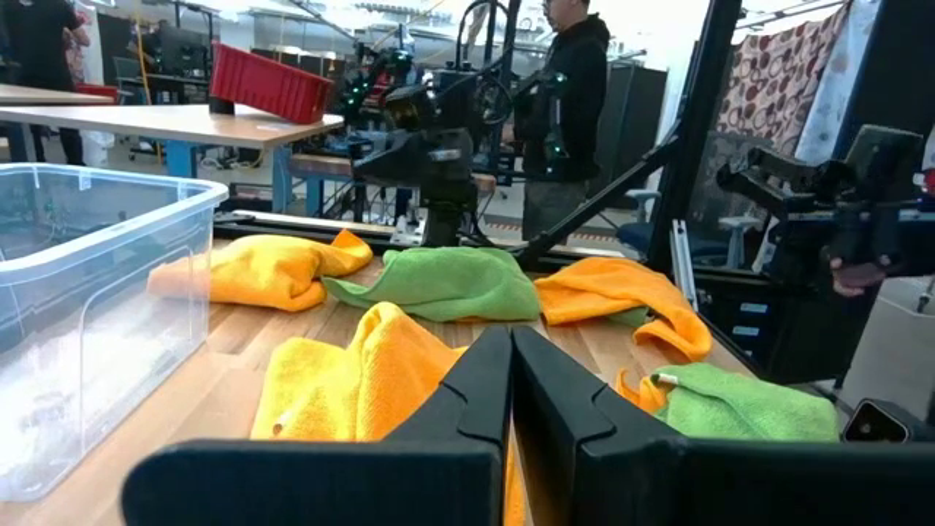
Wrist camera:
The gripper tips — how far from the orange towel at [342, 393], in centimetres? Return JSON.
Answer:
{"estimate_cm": 26.9}
